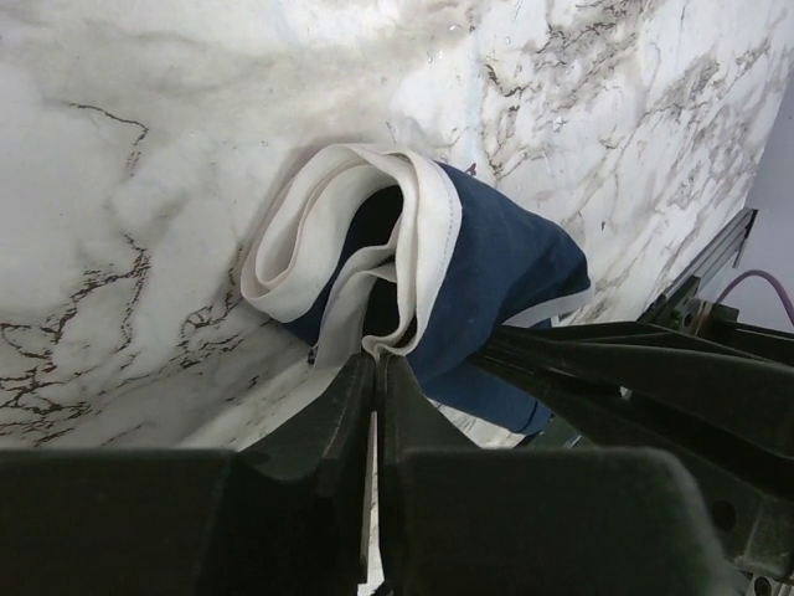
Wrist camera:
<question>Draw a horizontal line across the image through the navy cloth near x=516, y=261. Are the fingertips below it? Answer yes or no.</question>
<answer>yes</answer>
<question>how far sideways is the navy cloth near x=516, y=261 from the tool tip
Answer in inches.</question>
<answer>right 1.9 inches</answer>
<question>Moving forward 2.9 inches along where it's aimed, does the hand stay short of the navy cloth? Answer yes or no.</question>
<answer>no</answer>
